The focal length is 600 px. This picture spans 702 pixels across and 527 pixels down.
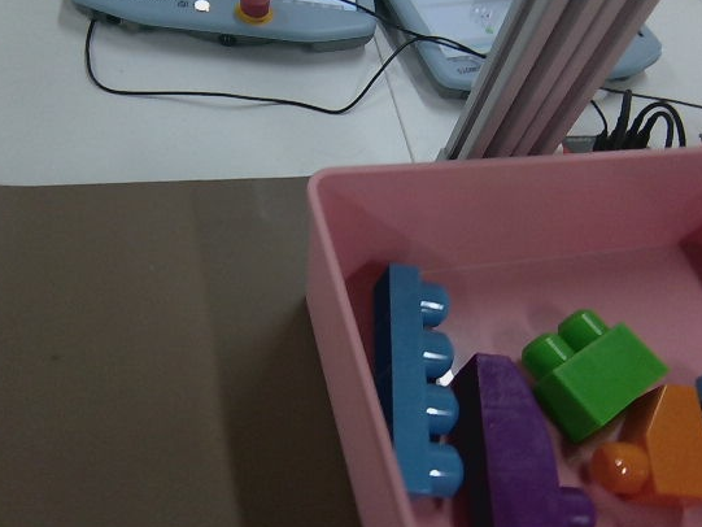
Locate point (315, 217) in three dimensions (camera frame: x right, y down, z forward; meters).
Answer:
(-0.016, -0.021, 0.270)

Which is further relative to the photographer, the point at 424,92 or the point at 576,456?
the point at 424,92

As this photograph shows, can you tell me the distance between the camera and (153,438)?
307 mm

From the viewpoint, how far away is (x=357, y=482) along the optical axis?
28.9cm

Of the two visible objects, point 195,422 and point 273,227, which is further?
point 273,227

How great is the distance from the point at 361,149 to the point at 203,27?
7.64 inches

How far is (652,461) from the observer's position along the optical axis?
0.31 m

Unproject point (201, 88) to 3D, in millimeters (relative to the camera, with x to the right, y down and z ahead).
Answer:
(-143, -168, 585)

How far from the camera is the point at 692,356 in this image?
1.285 ft

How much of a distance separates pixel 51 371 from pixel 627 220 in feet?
1.17

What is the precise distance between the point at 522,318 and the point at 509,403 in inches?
3.23

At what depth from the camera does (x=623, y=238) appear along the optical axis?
415 mm

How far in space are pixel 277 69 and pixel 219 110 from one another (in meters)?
0.08

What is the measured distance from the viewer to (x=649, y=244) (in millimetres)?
432

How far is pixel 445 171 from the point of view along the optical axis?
1.008 ft

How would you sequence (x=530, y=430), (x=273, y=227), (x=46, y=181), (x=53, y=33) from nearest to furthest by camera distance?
(x=530, y=430), (x=273, y=227), (x=46, y=181), (x=53, y=33)

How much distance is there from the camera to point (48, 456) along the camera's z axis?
294mm

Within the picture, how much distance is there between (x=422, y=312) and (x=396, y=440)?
0.08 metres

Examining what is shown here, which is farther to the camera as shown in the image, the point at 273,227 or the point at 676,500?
the point at 273,227

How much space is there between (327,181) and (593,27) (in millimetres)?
159

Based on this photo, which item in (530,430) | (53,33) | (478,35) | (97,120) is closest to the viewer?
(530,430)

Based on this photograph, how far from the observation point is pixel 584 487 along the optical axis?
0.33 meters

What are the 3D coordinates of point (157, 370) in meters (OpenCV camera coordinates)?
(-0.104, 0.058, 0.325)
